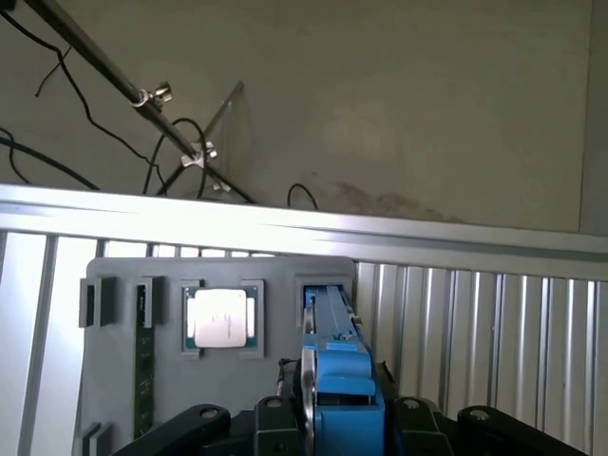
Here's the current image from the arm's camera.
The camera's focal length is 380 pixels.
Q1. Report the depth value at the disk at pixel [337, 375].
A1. 104 millimetres, roughly.

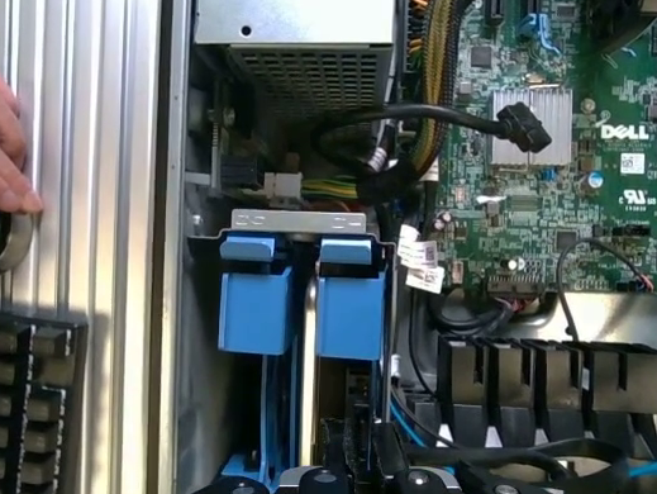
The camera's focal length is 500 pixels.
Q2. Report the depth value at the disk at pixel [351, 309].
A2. 162 millimetres, roughly.

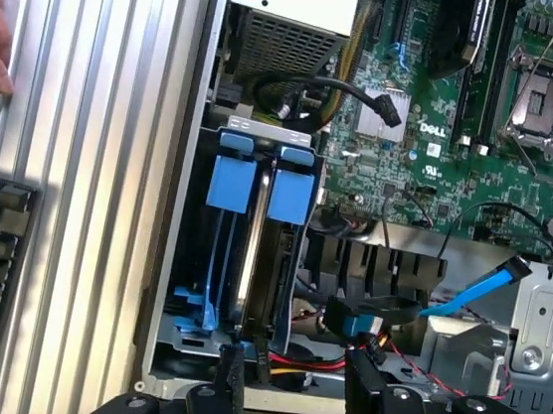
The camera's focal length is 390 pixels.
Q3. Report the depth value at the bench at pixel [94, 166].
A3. 334 millimetres, roughly.

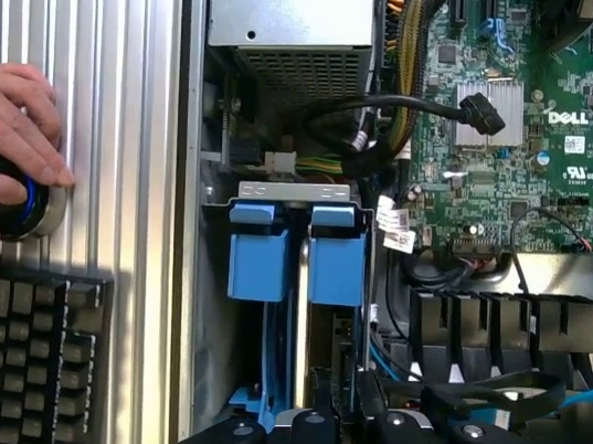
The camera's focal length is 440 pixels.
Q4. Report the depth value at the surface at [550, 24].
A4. 257 millimetres, roughly.

